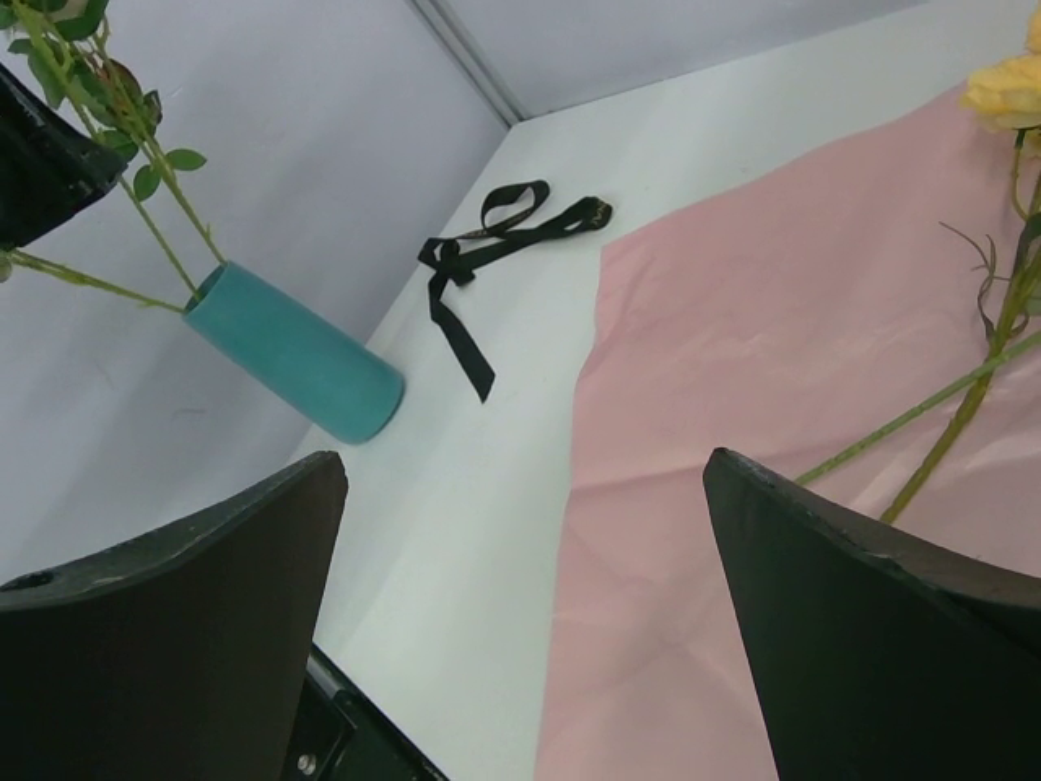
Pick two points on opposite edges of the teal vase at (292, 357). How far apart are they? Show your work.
Actual size ~ 8.5 cm
Opposite edges: (270, 389), (320, 317)
Apparent size = sqrt((320 - 270)**2 + (389 - 317)**2) = 88 px
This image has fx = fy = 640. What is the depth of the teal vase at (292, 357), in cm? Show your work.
Depth = focal length * actual size / apparent size = 640 * 8.5 / 88 = 61.8 cm
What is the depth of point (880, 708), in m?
0.077
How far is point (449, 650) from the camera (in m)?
0.454
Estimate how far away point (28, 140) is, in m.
0.392
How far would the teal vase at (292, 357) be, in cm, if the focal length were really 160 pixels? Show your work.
Depth = focal length * actual size / apparent size = 160 * 8.5 / 88 = 15.5 cm
